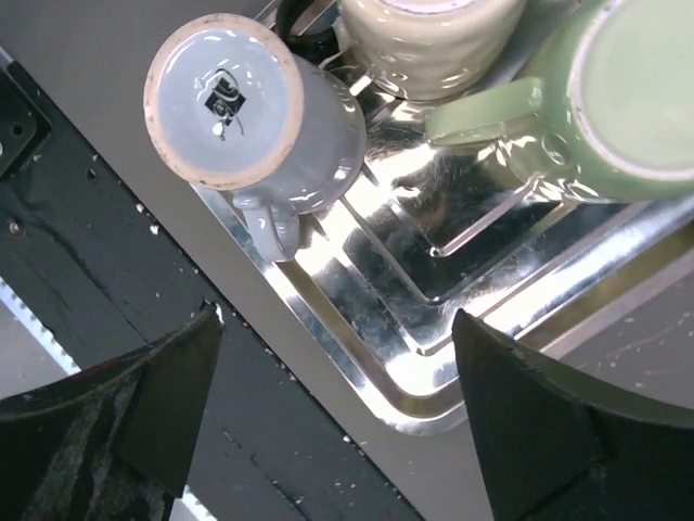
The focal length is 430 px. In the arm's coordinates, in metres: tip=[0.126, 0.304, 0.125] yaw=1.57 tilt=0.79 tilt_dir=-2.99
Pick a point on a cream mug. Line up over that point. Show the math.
Cream mug: pixel (423, 49)
Spot straight below the gripper: (367, 280)
Gap right in the picture ≈ 0.029 m
Gap up in the picture ≈ 0.105 m
Picture right, in the arm's axes = (cos(yaw), sin(yaw)) = (cos(1.57), sin(1.57)) = (0.001, 1.000)
Picture up, in the arm's axes = (-sin(yaw), cos(yaw)) = (-1.000, 0.001)
Move = gap right × picture right + gap up × picture up = 0.029 × (0.001, 1.000) + 0.105 × (-1.000, 0.001) = (-0.105, 0.029) m
New position = tip + move = (0.126, 0.304) + (-0.105, 0.029) = (0.021, 0.333) m
Distance to move = √((-0.105)² + 0.029²) = 0.109 m
Lined up before the move (within 0.02 m)? 0.109 ≥ 0.02, so no
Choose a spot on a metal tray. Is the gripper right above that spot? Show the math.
Metal tray: pixel (435, 233)
Spot straight below the gripper: (367, 280)
Gap right in the picture ≈ 0.040 m
Gap up in the picture ≈ 0.029 m
Picture right, in the arm's axes = (cos(yaw), sin(yaw)) = (cos(1.57), sin(1.57)) = (0.001, 1.000)
Picture up, in the arm's axes = (-sin(yaw), cos(yaw)) = (-1.000, 0.001)
Move = gap right × picture right + gap up × picture up = 0.040 × (0.001, 1.000) + 0.029 × (-1.000, 0.001) = (-0.029, 0.040) m
New position = tip + move = (0.126, 0.304) + (-0.029, 0.040) = (0.097, 0.344) m
Distance to move = √((-0.029)² + 0.040²) = 0.049 m
Lined up (within 0.02 m)? 0.049 ≥ 0.02, so no
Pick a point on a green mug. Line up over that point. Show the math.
Green mug: pixel (593, 122)
Spot straight below the gripper: (367, 280)
Gap right in the picture ≈ 0.089 m
Gap up in the picture ≈ 0.071 m
Picture right, in the arm's axes = (cos(yaw), sin(yaw)) = (cos(1.57), sin(1.57)) = (0.001, 1.000)
Picture up, in the arm's axes = (-sin(yaw), cos(yaw)) = (-1.000, 0.001)
Move = gap right × picture right + gap up × picture up = 0.089 × (0.001, 1.000) + 0.071 × (-1.000, 0.001) = (-0.071, 0.089) m
New position = tip + move = (0.126, 0.304) + (-0.071, 0.089) = (0.055, 0.393) m
Distance to move = √((-0.071)² + 0.089²) = 0.114 m
Lined up before the move (within 0.02 m)? 0.114 ≥ 0.02, so no
